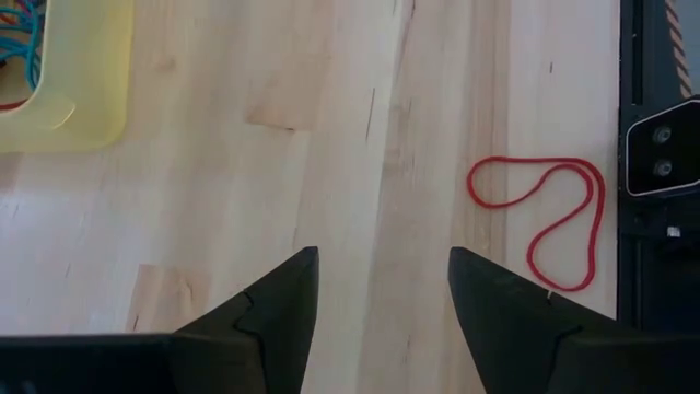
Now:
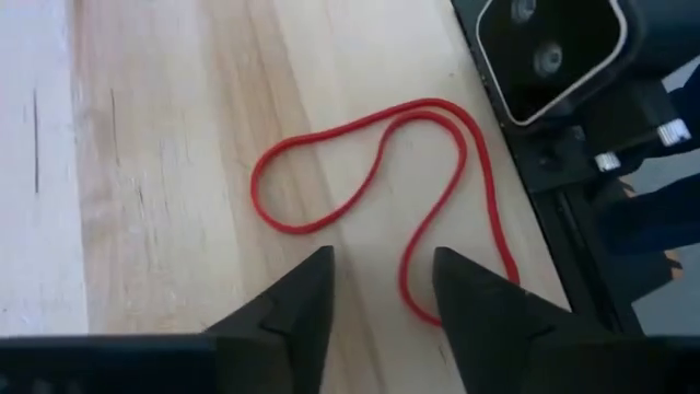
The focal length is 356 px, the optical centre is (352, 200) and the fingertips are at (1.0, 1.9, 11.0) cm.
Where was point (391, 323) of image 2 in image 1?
[517, 270]
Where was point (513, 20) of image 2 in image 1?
[652, 139]
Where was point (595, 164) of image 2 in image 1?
[666, 231]
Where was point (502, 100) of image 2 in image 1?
[626, 177]
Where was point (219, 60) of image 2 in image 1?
[471, 95]
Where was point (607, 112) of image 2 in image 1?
[684, 206]
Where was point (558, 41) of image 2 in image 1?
[672, 161]
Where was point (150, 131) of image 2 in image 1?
[425, 127]
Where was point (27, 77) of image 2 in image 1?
[372, 78]
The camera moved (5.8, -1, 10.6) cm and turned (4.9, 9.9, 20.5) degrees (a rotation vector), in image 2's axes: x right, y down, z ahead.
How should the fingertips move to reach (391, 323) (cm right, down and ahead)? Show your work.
Match in image 1: (517, 270)
Lens distortion: small
Without the rotation = (517, 270) rotated by (-4.9, -9.9, -20.5) degrees = (468, 247)
Parallax in x = 468 - 391 = 77 px
Pixels from centre = 468 - 352 = 116 px
Depth = (focal length × move right - pixels from centre × move ahead) / parallax = (356 × 5.8 - 116 × 10.6) / 77 = (2064.8 - 1229.6) / 77 = 835.2 / 77 = 10.8 cm
Right of the camera = (x - centre x) × depth / focal length = (391 - 352) × 10.8 / 356 = 1.2 cm
Down from the camera = (y - centre y) × depth / focal length = (323 - 200) × 10.8 / 356 = 3.7 cm
Offset = (right, down, depth) - fingertips = (1.2, 3.7, 10.8) - (1.0, 1.9, 11.0) = (0.2, 1.8, -0.2) cm
Between the fingers? maybe
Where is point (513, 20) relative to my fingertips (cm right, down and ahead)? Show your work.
Match in image 1: (652, 139)
Lens distortion: small
Without the rotation = (652, 139) rotated by (-4.9, -9.9, -20.5) degrees = (527, 96)
Parallax in y = 96 - 20 = 76 px
Pixels from centre = 96 - 200 = -104 px
Depth = (focal length × move down - pixels from centre × move ahead) / parallax = (356 × (-1) - (-104) × 10.6) / 76 = (-356 - (-1102.4)) / 76 = 746.4 / 76 = 9.8 cm
Right of the camera = (x - centre x) × depth / focal length = (513 - 352) × 9.8 / 356 = 4.4 cm
Down from the camera = (y - centre y) × depth / focal length = (20 - 200) × 9.8 / 356 = -5.0 cm
Offset = (right, down, depth) - fingertips = (4.4, -5.0, 9.8) - (1.0, 1.9, 11.0) = (3.4, -6.9, -1.2) cm
Between the fingers? no
